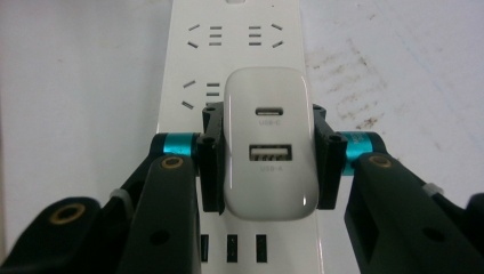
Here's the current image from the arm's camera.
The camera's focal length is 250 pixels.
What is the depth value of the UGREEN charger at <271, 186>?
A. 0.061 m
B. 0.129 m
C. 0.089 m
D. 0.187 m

C

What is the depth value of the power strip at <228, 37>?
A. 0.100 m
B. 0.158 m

B

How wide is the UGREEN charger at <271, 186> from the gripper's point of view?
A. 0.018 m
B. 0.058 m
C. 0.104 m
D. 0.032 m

D

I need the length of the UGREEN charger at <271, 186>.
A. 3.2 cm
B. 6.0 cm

B

